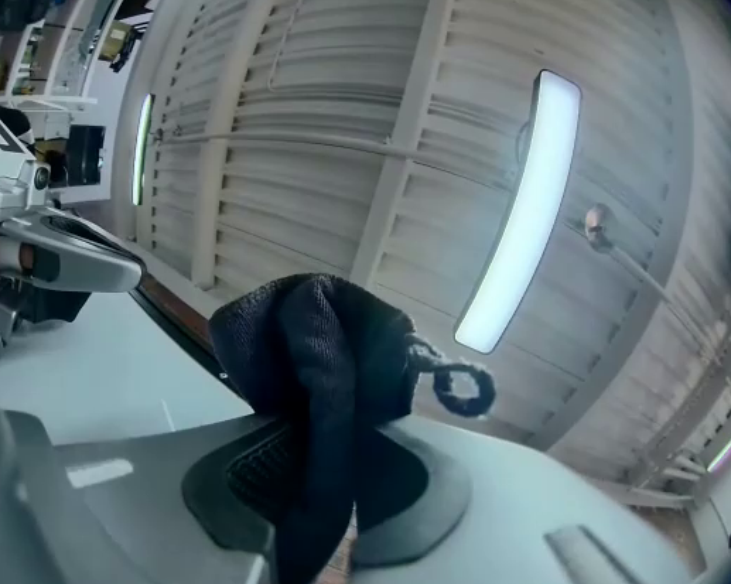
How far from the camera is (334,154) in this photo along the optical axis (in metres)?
1.12

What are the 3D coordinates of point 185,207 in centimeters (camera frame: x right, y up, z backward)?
(-169.6, 85.3, -158.0)

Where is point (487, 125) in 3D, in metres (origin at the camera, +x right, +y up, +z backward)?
(0.620, 0.818, -0.863)

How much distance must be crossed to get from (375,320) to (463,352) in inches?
50.42

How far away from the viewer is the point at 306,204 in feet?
4.07

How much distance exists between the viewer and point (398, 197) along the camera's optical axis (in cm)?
96.7

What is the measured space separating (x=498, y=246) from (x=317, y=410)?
0.78m

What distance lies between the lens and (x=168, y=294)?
1.32 metres

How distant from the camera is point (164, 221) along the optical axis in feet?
5.74

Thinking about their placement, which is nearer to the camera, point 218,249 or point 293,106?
point 293,106

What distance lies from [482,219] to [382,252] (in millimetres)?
535

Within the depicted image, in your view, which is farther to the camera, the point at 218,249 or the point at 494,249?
the point at 218,249

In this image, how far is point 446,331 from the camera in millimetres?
1192

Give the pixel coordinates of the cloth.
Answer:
(317, 385)

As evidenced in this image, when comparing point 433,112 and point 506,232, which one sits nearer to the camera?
point 506,232

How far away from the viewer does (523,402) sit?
1.15m

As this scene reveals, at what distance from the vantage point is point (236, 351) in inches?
3.49

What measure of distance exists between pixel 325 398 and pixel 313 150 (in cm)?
141.4
